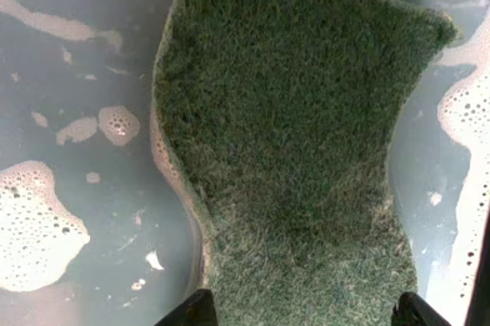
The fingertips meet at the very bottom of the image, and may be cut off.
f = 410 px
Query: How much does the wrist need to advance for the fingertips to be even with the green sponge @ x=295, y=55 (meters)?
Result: 0.03
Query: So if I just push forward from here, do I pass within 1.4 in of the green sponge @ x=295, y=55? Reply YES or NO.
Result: NO
